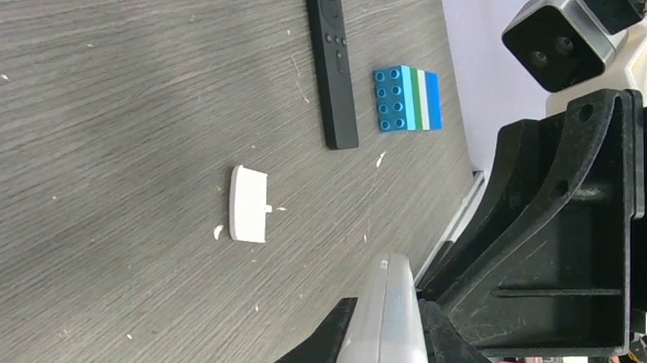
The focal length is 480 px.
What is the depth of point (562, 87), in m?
0.229
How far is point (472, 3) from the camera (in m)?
0.665
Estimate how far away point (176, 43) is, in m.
0.276
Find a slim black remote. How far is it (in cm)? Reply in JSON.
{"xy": [330, 64], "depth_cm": 39.4}
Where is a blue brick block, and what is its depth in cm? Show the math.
Pixel: (406, 99)
Opposite edges: (404, 65), (411, 130)
Size in pixels = √((411 - 404)² + (130 - 65)²) = 65 px
Physical size ≈ 6.5 cm
Depth = focal length · physical size / size in pixels = 480 · 6.5 / 65 = 48.0 cm
